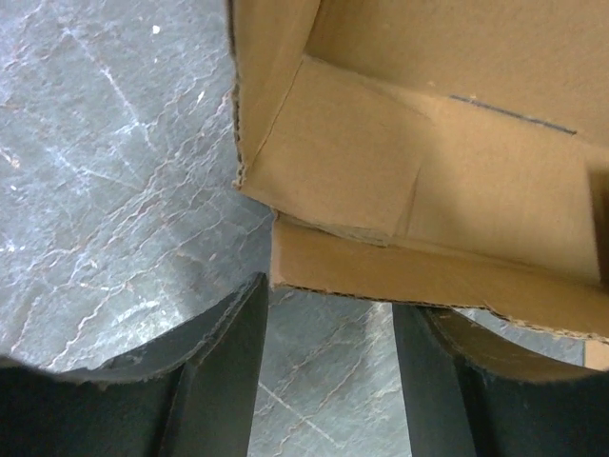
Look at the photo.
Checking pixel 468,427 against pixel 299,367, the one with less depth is pixel 468,427.
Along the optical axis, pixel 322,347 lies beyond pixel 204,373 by 0.083 metres.
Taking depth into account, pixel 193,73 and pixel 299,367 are 0.115 metres apart.
